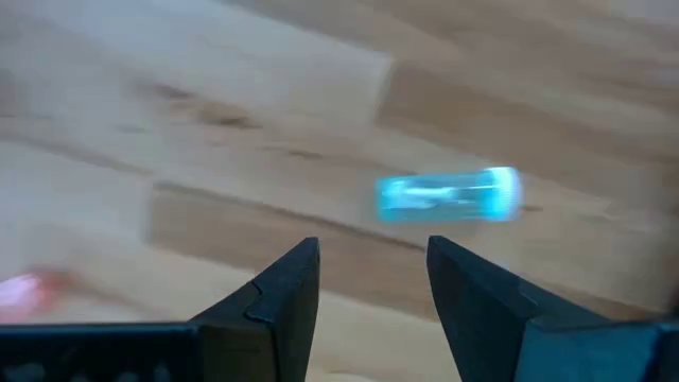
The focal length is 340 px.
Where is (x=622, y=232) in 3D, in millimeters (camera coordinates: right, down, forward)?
(156, 23, 192)

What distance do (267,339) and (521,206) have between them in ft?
0.566

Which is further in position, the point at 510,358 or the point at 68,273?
the point at 68,273

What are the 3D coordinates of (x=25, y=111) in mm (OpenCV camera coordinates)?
(-164, -41, 173)

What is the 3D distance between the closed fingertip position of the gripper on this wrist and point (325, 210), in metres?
0.083

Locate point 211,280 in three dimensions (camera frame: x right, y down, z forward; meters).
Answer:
(-0.079, 0.052, 0.200)

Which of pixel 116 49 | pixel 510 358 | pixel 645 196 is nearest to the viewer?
pixel 510 358

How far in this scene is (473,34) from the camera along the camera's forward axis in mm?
164

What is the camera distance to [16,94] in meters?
0.171

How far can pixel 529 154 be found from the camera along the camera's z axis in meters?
0.180

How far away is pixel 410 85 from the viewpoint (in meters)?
0.170

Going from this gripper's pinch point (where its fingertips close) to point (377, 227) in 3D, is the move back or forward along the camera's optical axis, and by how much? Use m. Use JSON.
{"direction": "forward", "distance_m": 0.082}

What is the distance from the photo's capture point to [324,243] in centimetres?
19.4

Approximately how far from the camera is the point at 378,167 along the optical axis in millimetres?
182

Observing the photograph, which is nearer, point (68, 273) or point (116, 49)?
point (116, 49)

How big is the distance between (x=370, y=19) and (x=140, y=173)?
0.143 metres

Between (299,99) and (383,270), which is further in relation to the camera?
(383,270)

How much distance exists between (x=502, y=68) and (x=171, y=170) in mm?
178

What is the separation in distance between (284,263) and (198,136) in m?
0.121

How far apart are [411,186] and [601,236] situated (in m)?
0.114

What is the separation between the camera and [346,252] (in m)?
0.195

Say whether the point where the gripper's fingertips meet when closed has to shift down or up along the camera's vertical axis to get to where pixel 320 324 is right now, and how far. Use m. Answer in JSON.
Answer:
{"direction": "down", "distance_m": 0.062}

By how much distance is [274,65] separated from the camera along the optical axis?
0.168 m

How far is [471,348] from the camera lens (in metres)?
0.078

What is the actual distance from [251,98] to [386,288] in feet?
0.424

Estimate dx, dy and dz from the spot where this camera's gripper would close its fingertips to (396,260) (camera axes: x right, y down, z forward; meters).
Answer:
(0.018, 0.021, 0.088)

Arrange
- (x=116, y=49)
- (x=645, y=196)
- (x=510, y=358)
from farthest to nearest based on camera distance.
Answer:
1. (x=645, y=196)
2. (x=116, y=49)
3. (x=510, y=358)
